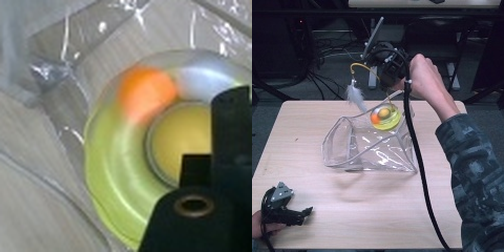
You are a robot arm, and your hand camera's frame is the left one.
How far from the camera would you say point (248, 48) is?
42.4 centimetres
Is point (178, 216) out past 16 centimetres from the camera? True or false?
false
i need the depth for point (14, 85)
41.5 centimetres
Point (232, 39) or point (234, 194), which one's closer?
point (234, 194)
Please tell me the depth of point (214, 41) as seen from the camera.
42.3 centimetres
